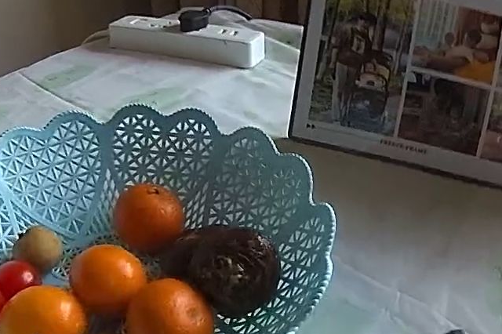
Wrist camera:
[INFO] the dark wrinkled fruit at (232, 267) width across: 3.6 cm.
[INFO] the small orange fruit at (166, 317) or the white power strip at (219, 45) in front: The small orange fruit.
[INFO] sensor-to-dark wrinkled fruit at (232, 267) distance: 20.3 cm.
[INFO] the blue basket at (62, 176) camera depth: 28.6 cm.
